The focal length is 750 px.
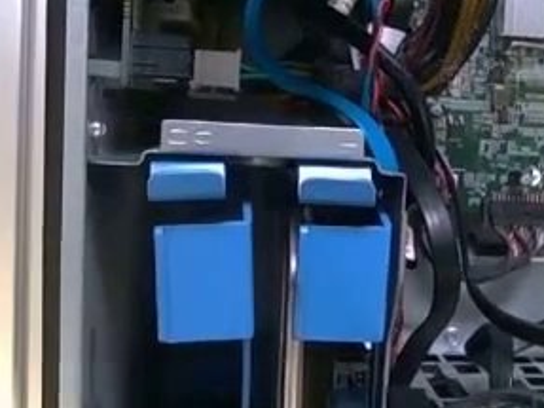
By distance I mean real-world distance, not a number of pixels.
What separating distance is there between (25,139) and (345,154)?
0.19 m

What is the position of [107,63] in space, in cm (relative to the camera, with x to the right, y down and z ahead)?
(-3.6, -3.1, 16.6)

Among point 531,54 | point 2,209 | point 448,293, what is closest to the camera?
point 448,293

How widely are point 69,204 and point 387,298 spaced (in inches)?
2.82

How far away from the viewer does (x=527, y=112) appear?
0.978ft

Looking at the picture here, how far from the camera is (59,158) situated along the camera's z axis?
0.15 metres

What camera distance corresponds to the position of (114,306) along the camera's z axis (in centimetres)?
19.5

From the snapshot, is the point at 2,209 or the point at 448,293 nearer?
the point at 448,293

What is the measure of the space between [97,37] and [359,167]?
0.06 m

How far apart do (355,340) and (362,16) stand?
0.10 metres

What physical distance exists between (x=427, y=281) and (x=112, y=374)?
155mm

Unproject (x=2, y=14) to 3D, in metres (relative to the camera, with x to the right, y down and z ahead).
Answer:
(-0.109, -0.077, 0.309)

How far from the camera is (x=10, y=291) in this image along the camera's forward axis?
1.055ft

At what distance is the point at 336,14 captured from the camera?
0.22 m

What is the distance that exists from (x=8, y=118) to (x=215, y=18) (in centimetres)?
13.3

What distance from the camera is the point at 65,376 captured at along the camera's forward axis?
0.508ft

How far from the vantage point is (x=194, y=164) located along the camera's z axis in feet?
0.54

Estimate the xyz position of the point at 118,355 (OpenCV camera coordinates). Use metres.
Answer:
(-0.042, 0.042, 0.210)

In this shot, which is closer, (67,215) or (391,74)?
(67,215)

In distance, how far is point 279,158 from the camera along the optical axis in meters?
0.17

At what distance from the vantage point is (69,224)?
15.0cm

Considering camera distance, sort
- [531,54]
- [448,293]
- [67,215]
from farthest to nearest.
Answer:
[531,54] > [448,293] > [67,215]

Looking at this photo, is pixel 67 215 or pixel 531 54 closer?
pixel 67 215
